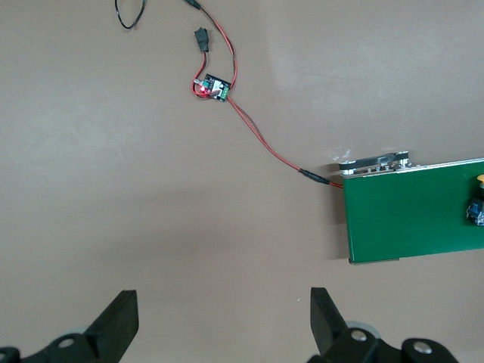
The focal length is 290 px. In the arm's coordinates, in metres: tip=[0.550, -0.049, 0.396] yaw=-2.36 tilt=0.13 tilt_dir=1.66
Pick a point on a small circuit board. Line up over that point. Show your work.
Small circuit board: at (212, 83)
Where the gripper would land: (256, 177)
Offset right in the picture ≈ -0.078 m
Offset up in the picture ≈ 0.173 m
Picture right, in the arm's axes = (cos(yaw), sin(yaw)) = (cos(-2.36), sin(-2.36)) = (-0.710, -0.704)
Picture up, in the arm's axes = (-sin(yaw), cos(yaw)) = (0.704, -0.710)
Move = offset right * picture right + offset up * picture up = -0.078 * (-0.710, -0.704) + 0.173 * (0.704, -0.710) = (0.177, -0.068) m
Goal = tip + move = (0.550, -0.049) + (0.177, -0.068) = (0.727, -0.117) m
Length of the move = sqrt(0.177^2 + (-0.068)^2) = 0.190 m
Already lined up (within 0.02 m)? 0.190 >= 0.02, so no
